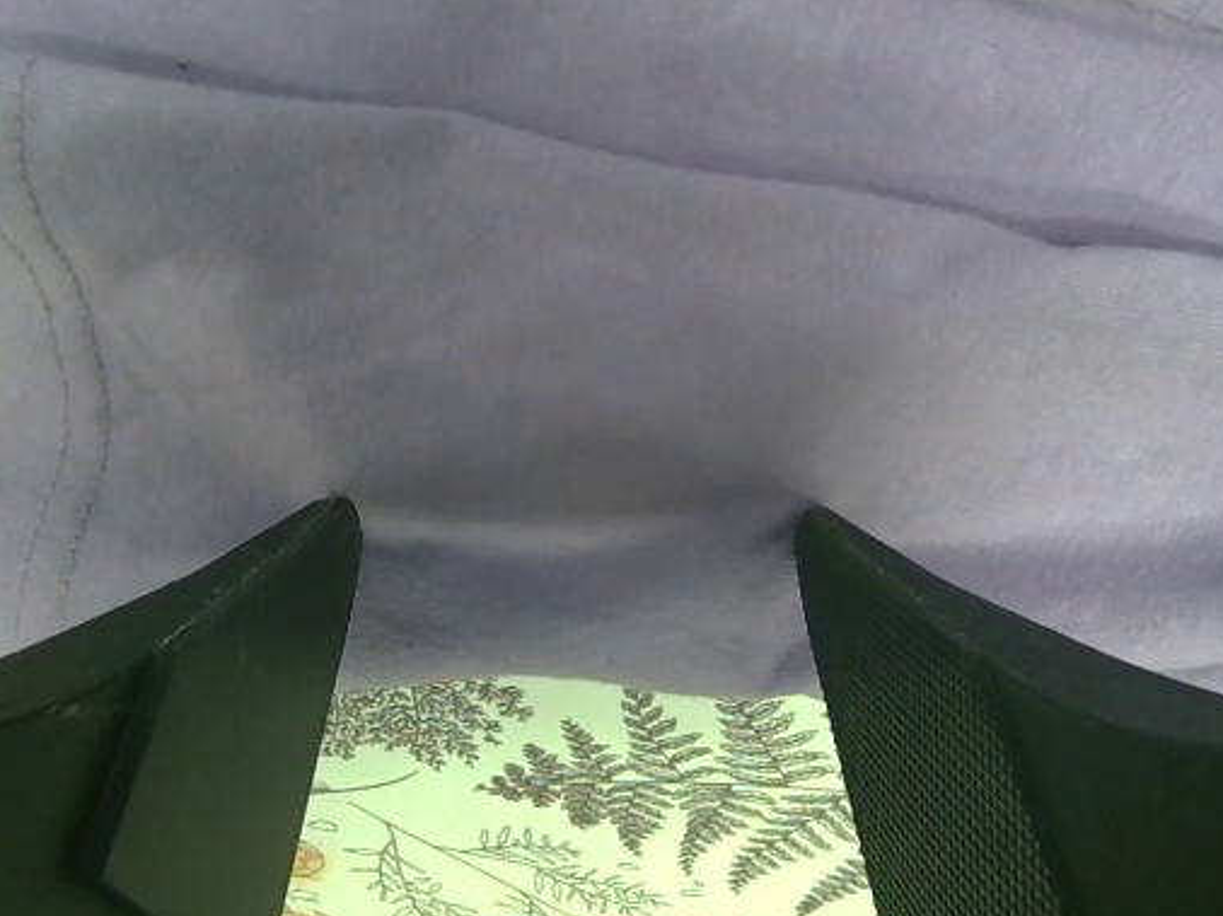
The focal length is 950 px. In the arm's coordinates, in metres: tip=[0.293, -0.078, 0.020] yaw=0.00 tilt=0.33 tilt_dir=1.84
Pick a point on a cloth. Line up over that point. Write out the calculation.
Cloth: at (593, 199)
Spot straight below the gripper: (571, 515)
Error right in the image ≈ 0.003 m
Error up in the image ≈ 0.052 m
Image right, in the arm's axes = (cos(yaw), sin(yaw)) = (cos(0.00), sin(0.00)) = (1.000, 0.000)
Image up, in the arm's axes = (-sin(yaw), cos(yaw)) = (0.000, 1.000)
Move = error right · image right + error up · image up = 0.003 · (1.000, 0.000) + 0.052 · (0.000, 1.000) = (0.003, 0.052) m
New position = tip + move = (0.293, -0.078) + (0.003, 0.052) = (0.296, -0.026) m
Length of the move = √(0.003² + 0.052²) = 0.052 m
Lined up before moving (within 0.02 m)? 0.052 ≥ 0.02, so no
